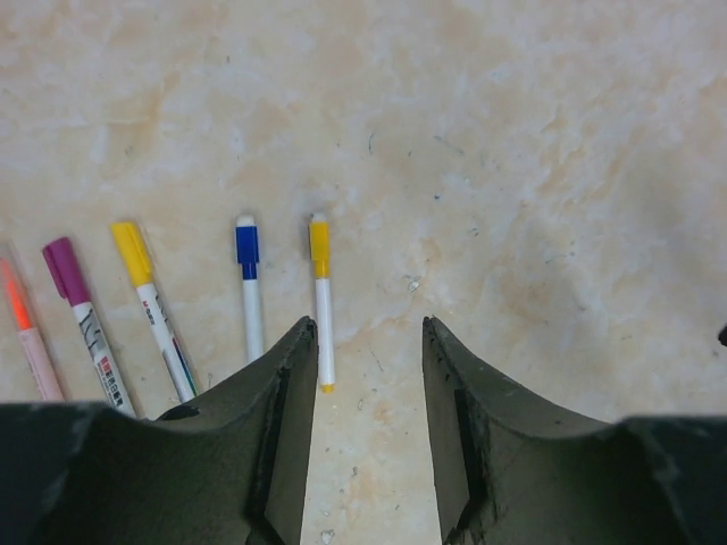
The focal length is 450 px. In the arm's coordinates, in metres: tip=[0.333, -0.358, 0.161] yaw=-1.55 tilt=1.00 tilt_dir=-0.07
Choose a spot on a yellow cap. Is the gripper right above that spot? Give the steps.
Yellow cap: pixel (127, 235)
Spot straight below the gripper: (343, 329)
Gap right in the image ≈ -0.131 m
Gap up in the image ≈ 0.055 m
Image right, in the arm's axes = (cos(yaw), sin(yaw)) = (cos(-1.55), sin(-1.55)) = (0.021, -1.000)
Image up, in the arm's axes = (-sin(yaw), cos(yaw)) = (1.000, 0.021)
Move = gap right · image right + gap up · image up = -0.131 · (0.021, -1.000) + 0.055 · (1.000, 0.021) = (0.052, 0.132) m
Goal = tip + move = (0.333, -0.358) + (0.052, 0.132) = (0.385, -0.226) m
Distance to move = √(0.052² + 0.132²) = 0.142 m
Lined up (within 0.02 m)? 0.142 ≥ 0.02, so no
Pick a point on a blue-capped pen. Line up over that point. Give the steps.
Blue-capped pen: pixel (245, 232)
Spot straight below the gripper: (343, 329)
Gap right in the image ≈ -0.062 m
Gap up in the image ≈ 0.059 m
Image right, in the arm's axes = (cos(yaw), sin(yaw)) = (cos(-1.55), sin(-1.55)) = (0.021, -1.000)
Image up, in the arm's axes = (-sin(yaw), cos(yaw)) = (1.000, 0.021)
Move = gap right · image right + gap up · image up = -0.062 · (0.021, -1.000) + 0.059 · (1.000, 0.021) = (0.058, 0.063) m
Goal = tip + move = (0.333, -0.358) + (0.058, 0.063) = (0.391, -0.295) m
Distance to move = √(0.058² + 0.063²) = 0.086 m
Lined up before the move (within 0.02 m)? 0.086 ≥ 0.02, so no
